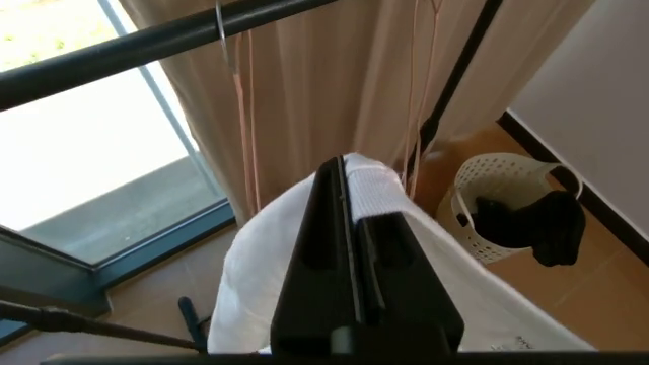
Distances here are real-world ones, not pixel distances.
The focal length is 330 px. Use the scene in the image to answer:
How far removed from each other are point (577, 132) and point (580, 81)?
0.719 ft

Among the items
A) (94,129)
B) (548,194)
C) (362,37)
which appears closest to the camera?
(362,37)

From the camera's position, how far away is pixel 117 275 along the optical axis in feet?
3.927

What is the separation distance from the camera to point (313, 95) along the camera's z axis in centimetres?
77.3

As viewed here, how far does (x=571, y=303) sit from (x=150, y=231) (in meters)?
1.668

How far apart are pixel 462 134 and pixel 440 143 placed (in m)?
0.144

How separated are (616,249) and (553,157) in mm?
467

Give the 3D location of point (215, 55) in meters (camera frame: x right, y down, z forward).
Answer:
(-0.176, -0.207, 0.541)

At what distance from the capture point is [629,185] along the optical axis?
1.322m

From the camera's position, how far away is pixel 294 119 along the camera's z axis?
0.760 metres

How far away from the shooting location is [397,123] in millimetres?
1096

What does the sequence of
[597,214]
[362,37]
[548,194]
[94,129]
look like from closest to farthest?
1. [362,37]
2. [94,129]
3. [548,194]
4. [597,214]

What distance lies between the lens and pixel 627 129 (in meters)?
1.240

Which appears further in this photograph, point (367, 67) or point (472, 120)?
point (472, 120)

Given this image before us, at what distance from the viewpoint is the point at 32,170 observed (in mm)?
817

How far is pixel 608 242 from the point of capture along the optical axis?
143.8 cm

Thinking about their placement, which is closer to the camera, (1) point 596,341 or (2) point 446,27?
(2) point 446,27

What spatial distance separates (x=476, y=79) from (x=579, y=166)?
74.3cm

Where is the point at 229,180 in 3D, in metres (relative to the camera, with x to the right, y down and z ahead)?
(-0.230, -0.001, 0.821)

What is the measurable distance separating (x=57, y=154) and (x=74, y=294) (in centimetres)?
50.8

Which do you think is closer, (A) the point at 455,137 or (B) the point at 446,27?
(B) the point at 446,27

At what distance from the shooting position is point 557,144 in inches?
58.99

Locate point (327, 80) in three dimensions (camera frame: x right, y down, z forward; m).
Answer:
(0.010, -0.231, 0.755)
